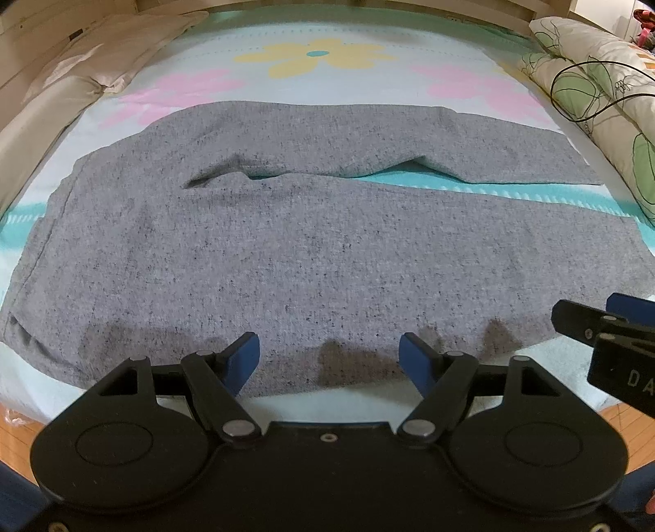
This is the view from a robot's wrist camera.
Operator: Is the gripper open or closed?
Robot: Open
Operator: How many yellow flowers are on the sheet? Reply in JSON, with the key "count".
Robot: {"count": 1}
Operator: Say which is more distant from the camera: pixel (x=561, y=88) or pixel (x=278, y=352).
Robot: Pixel (x=561, y=88)
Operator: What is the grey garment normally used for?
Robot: Wearing on the legs
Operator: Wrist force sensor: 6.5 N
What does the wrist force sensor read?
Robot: The wrist force sensor reads 6.5 N.
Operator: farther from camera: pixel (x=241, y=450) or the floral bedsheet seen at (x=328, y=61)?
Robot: The floral bedsheet seen at (x=328, y=61)
